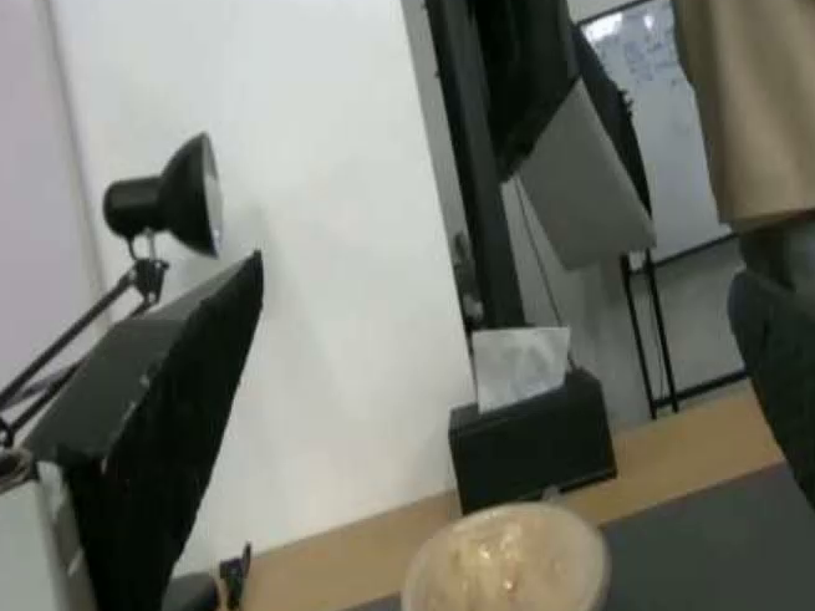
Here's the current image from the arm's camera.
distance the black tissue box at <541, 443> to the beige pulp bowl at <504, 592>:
0.260 meters
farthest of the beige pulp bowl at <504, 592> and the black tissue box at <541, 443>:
The black tissue box
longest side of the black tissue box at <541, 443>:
0.191 meters
